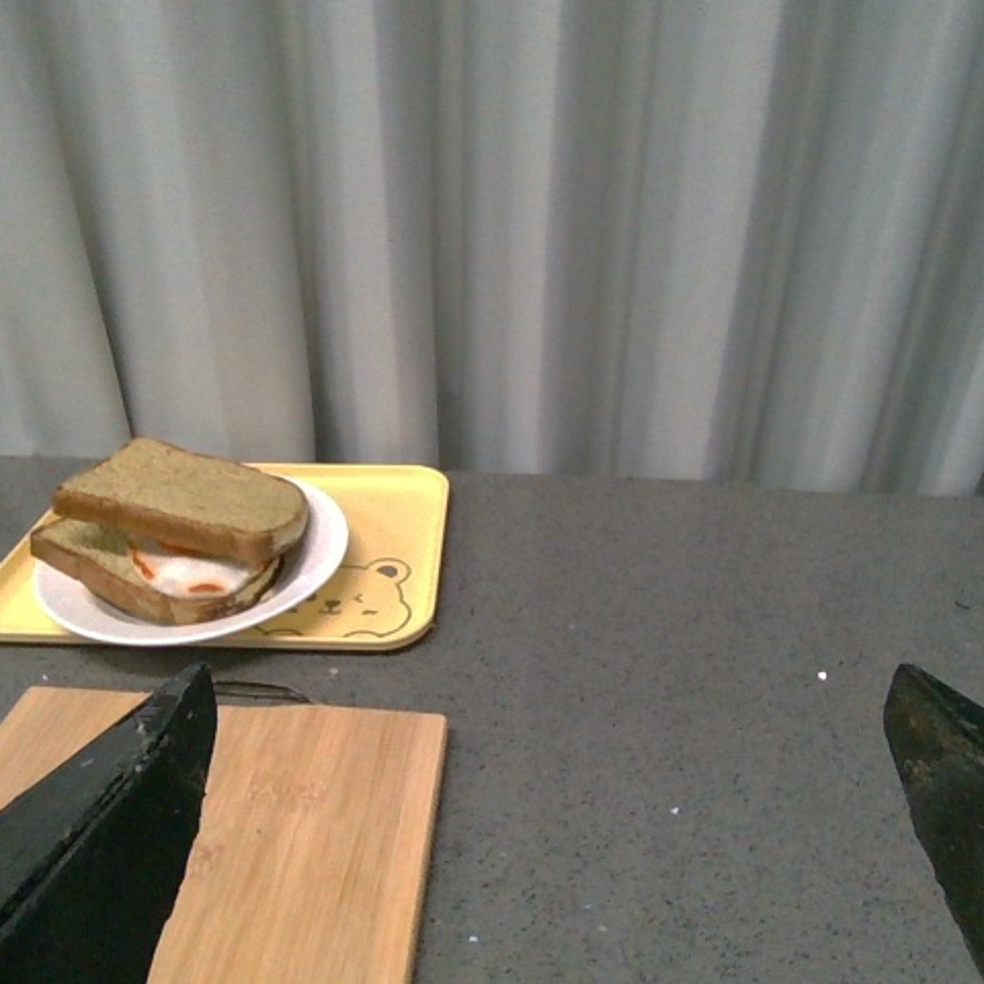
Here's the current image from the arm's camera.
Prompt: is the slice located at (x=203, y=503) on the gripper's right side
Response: no

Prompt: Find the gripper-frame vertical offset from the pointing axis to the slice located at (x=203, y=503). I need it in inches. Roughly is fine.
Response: down: 7 in

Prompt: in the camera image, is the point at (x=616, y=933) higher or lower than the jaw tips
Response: lower

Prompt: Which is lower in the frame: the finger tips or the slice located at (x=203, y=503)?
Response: the finger tips

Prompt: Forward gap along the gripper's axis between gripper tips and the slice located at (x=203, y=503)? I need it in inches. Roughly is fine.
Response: 15 in

